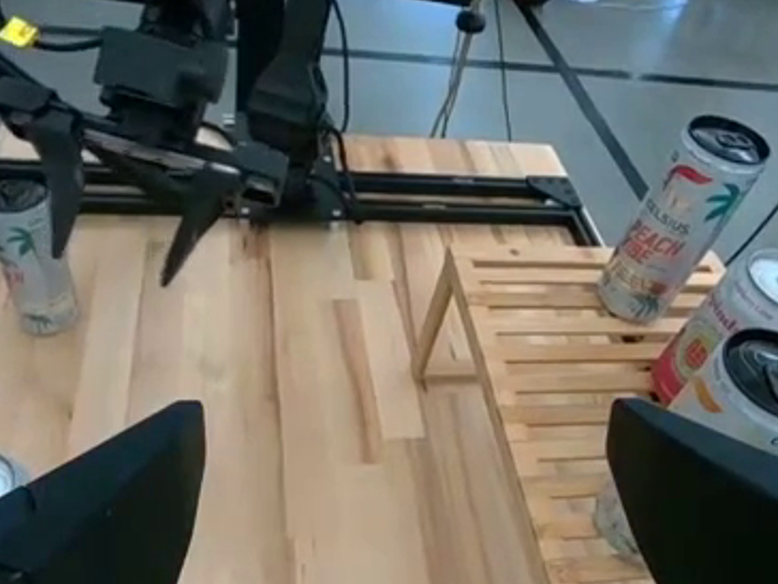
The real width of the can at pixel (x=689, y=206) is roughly 5.5cm.
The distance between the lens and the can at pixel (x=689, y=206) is 46.5cm.
